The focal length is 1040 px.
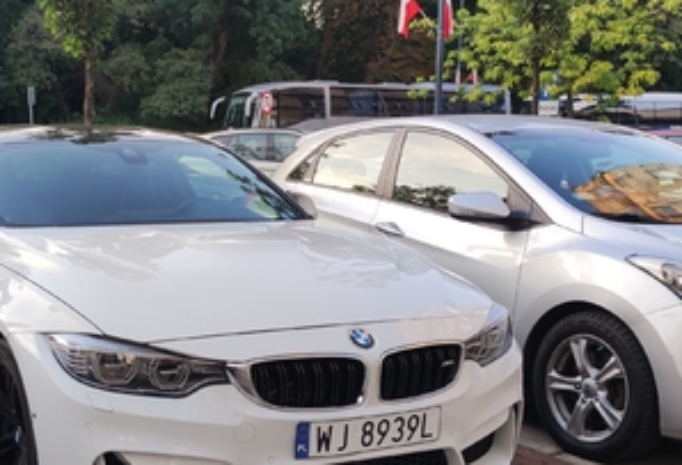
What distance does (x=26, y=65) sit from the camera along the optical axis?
3635 cm

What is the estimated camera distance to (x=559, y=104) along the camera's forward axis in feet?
59.3

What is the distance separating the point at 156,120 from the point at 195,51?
288 centimetres

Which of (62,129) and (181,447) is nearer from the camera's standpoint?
(181,447)

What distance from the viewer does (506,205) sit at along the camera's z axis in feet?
17.4

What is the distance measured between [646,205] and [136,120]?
3503cm

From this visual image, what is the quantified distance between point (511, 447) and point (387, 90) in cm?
2240

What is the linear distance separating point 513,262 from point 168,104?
107ft

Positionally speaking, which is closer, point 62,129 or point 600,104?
point 62,129

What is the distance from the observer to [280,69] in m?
40.2

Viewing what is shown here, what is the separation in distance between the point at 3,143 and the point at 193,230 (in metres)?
1.12

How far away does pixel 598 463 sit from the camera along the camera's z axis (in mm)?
4798

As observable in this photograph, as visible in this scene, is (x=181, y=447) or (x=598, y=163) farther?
(x=598, y=163)

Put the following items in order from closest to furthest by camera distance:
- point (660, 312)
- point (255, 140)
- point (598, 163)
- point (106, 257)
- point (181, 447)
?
point (181, 447) < point (106, 257) < point (660, 312) < point (598, 163) < point (255, 140)

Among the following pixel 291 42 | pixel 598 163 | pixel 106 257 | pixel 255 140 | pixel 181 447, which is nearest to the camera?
pixel 181 447

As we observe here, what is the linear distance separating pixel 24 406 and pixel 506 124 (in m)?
3.53

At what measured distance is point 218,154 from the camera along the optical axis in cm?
530

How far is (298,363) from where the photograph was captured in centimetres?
339

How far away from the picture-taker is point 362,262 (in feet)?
13.6

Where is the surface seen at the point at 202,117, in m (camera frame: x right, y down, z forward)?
(-5.01, -4.10, 37.71)

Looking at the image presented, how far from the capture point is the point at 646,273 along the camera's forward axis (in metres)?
4.74

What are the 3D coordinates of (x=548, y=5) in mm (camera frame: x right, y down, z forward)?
(2237, -2458, 12068)

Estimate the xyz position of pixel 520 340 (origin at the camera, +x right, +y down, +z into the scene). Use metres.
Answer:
(0.87, 0.53, 5.19)
